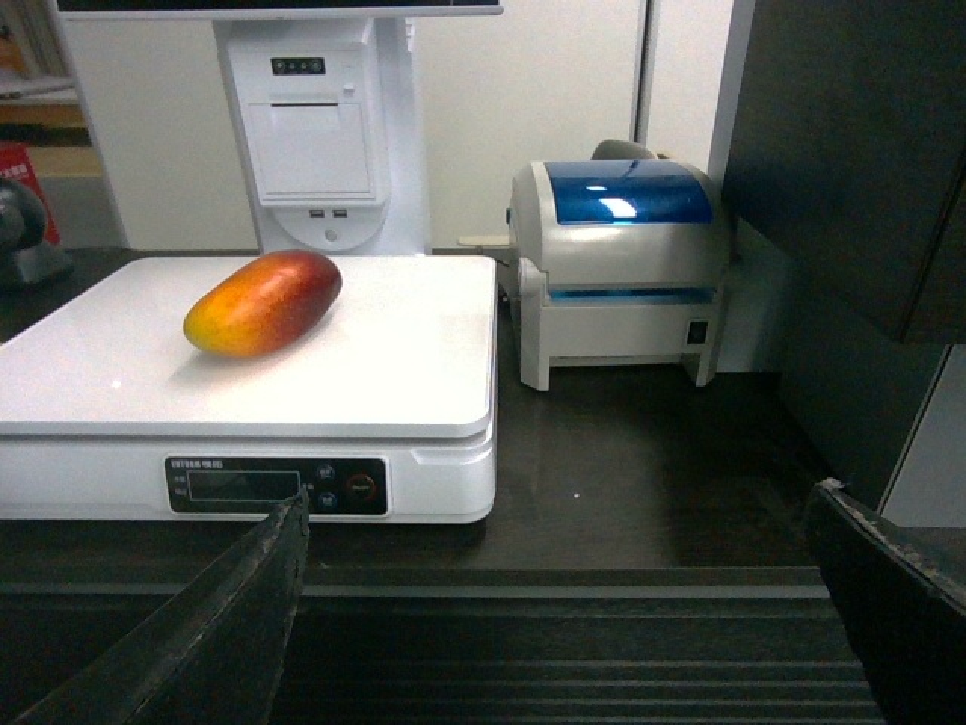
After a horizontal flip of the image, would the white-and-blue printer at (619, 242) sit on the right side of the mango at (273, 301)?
no
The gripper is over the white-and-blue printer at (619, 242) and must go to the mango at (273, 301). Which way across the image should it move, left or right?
left
